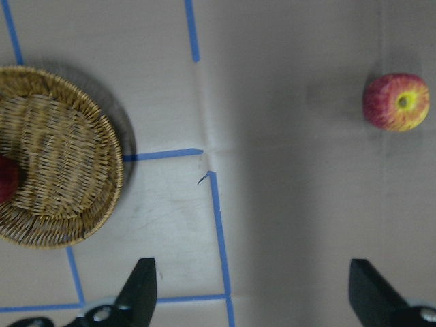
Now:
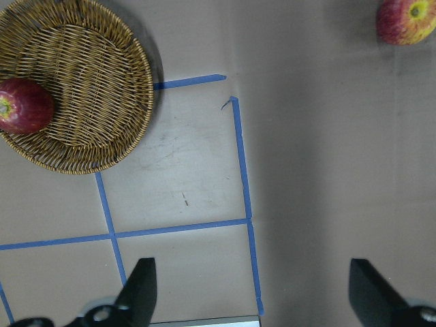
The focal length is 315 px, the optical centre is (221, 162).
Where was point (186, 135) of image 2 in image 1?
[160, 208]
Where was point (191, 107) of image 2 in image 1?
[166, 181]
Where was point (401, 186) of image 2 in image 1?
[388, 267]
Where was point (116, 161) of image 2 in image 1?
[85, 237]
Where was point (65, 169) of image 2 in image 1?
[30, 243]
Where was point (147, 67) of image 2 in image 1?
[116, 146]
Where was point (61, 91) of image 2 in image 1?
[28, 160]
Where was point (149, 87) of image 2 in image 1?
[118, 165]
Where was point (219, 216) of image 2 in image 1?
[195, 291]
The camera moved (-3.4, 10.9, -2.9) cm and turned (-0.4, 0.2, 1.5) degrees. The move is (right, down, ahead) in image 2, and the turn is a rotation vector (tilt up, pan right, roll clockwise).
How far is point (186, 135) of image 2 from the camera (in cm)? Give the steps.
Match in image 1: (160, 208)
Lens distortion: small
With the camera's turn undone = (160, 208) rotated by (0.4, -0.2, -1.5) degrees = (160, 207)
Disparity in y = 207 - 135 = 72 px
Pixels from centre = 207 - 162 = 45 px
Depth = (focal length * move down - pixels from centre * move ahead) / disparity = (315 * 10.9 - 45 * (-2.9)) / 72 = (3433.5 - (-130.5)) / 72 = 3564 / 72 = 49.5 cm
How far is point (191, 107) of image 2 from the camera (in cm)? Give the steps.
Match in image 1: (166, 181)
Lens distortion: small
With the camera's turn undone = (166, 181) rotated by (0.4, -0.2, -1.5) degrees = (165, 180)
Disparity in y = 180 - 107 = 73 px
Pixels from centre = 180 - 162 = 18 px
Depth = (focal length * move down - pixels from centre * move ahead) / disparity = (315 * 10.9 - 18 * (-2.9)) / 73 = (3433.5 - (-52.2)) / 73 = 3485.7 / 73 = 47.7 cm
